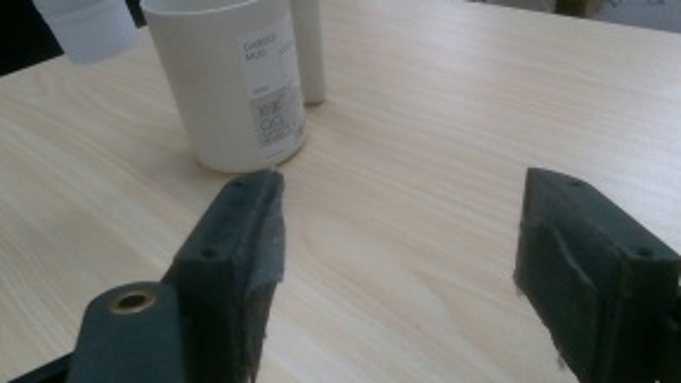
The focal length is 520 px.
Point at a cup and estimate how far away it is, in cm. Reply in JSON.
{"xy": [216, 13], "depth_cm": 23.6}
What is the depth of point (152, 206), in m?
0.28
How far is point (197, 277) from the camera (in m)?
0.07
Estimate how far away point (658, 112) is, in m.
0.31
